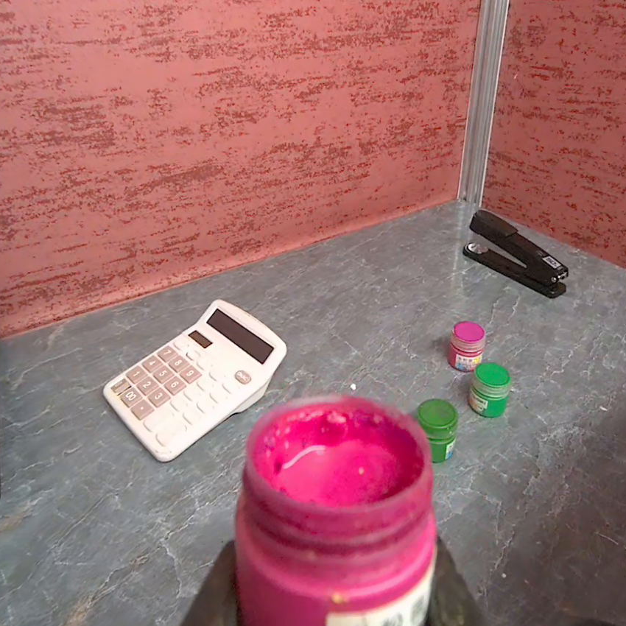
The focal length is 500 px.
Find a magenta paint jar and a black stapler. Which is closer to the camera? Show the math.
Magenta paint jar: pixel (337, 535), depth: about 6.4 cm
Black stapler: pixel (534, 269), depth: about 63.6 cm
Depths: 6.4 < 63.6
Closer: magenta paint jar
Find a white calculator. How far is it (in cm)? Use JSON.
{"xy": [205, 376], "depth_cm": 46.5}
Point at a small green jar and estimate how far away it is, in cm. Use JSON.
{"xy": [435, 416], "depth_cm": 40.4}
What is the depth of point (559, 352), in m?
0.535
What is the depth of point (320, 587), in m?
0.066
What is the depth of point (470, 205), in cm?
88.8
